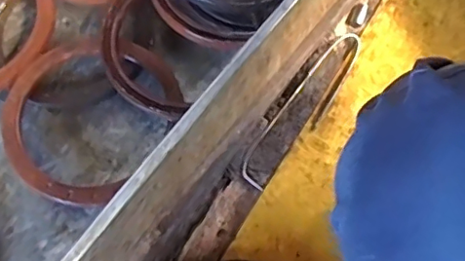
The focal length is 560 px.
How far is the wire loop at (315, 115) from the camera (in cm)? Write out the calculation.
Endpoints: (359, 35), (245, 182)
Physical size ≈ 21.3 cm
Size in pixels = √((359 − 245)² + (182 − 35)²) = 186 px
Depth = focal length × physical size / size in pixels = 560 × 21.3 / 186 = 64.1 cm
